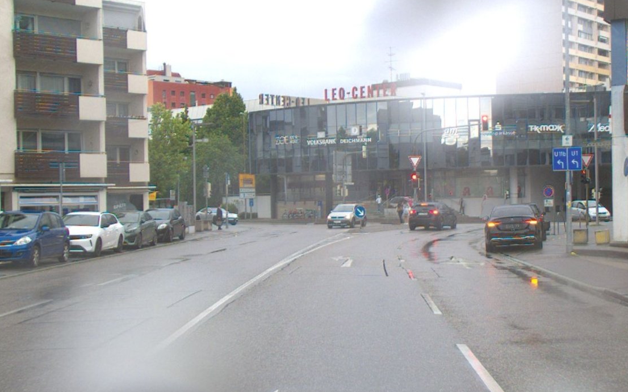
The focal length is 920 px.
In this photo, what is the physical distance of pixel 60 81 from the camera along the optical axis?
48480 mm

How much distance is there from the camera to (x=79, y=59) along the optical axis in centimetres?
4679

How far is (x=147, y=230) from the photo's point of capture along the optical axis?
1489 inches

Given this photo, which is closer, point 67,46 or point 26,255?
point 26,255

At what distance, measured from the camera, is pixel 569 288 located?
17.2m

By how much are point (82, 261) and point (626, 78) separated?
60.4 feet

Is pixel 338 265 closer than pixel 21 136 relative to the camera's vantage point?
Yes

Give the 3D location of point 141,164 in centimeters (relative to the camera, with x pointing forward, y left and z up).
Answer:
(6062, 1127, 199)

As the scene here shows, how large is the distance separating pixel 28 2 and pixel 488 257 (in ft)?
95.9

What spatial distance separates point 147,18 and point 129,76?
4.29 meters

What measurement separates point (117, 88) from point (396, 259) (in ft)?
125

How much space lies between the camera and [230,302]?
14068 millimetres

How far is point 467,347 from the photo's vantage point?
32.2ft

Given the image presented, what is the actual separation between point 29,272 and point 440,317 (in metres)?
14.9

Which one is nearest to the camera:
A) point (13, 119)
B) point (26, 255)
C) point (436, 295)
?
point (436, 295)

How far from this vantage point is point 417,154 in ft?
192

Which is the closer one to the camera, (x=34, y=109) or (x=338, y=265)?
(x=338, y=265)

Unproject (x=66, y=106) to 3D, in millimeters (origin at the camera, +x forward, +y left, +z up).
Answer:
(48248, 12844, 4419)

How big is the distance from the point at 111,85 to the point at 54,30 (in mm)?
11312

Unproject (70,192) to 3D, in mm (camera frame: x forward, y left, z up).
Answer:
(46689, 12225, 185)

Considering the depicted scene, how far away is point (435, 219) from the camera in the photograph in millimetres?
48225

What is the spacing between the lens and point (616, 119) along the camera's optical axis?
30.1m

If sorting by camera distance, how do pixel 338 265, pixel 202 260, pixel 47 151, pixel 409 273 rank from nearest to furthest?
1. pixel 409 273
2. pixel 338 265
3. pixel 202 260
4. pixel 47 151
